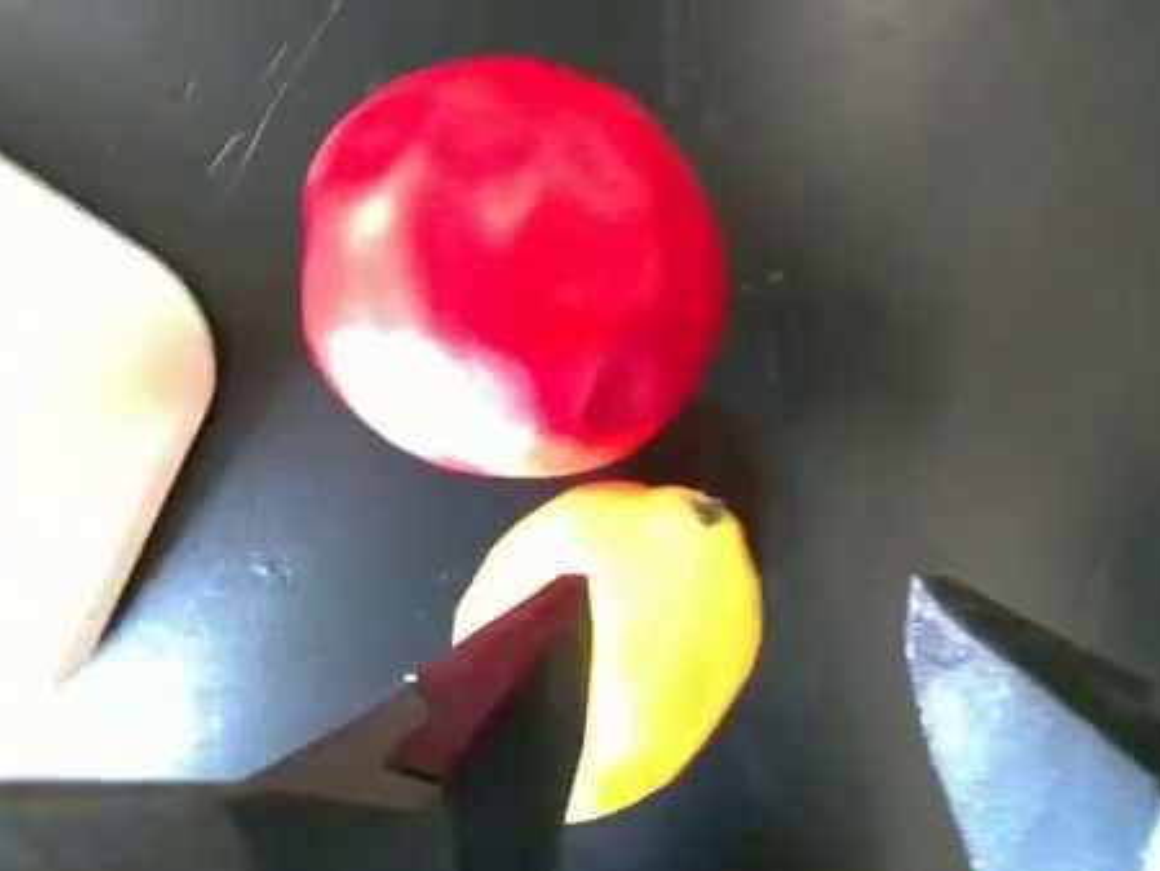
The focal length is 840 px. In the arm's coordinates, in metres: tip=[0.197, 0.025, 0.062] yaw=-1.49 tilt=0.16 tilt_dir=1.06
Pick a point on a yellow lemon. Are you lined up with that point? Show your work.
Yellow lemon: at (654, 541)
Going straight down, the gripper lands at: (779, 478)
Offset right in the image ≈ -0.020 m
Offset up in the image ≈ 0.000 m
Image right, in the arm's axes = (cos(yaw), sin(yaw)) = (cos(-1.49), sin(-1.49)) = (0.081, -0.997)
Image up, in the arm's axes = (-sin(yaw), cos(yaw)) = (0.997, 0.081)
Move = offset right × image right + offset up × image up = -0.020 × (0.081, -0.997) + 0.000 × (0.997, 0.081) = (-0.002, 0.020) m
Target = tip + move = (0.197, 0.025) + (-0.002, 0.020) = (0.195, 0.045) m
Distance to move = √((-0.002)² + 0.020²) = 0.02010 m
Lined up (within 0.02 m)? 0.02010 ≥ 0.02, so no
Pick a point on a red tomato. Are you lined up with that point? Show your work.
Red tomato: at (515, 280)
Going straight down, the gripper lands at: (779, 478)
Offset right in the image ≈ -0.035 m
Offset up in the image ≈ 0.043 m
Image right, in the arm's axes = (cos(yaw), sin(yaw)) = (cos(-1.49), sin(-1.49)) = (0.081, -0.997)
Image up, in the arm's axes = (-sin(yaw), cos(yaw)) = (0.997, 0.081)
Move = offset right × image right + offset up × image up = -0.035 × (0.081, -0.997) + 0.043 × (0.997, 0.081) = (0.040, 0.038) m
Target = tip + move = (0.197, 0.025) + (0.040, 0.038) = (0.237, 0.063) m
Distance to move = √(0.040² + 0.038²) = 0.055 m
Lined up (within 0.02 m)? 0.055 ≥ 0.02, so no
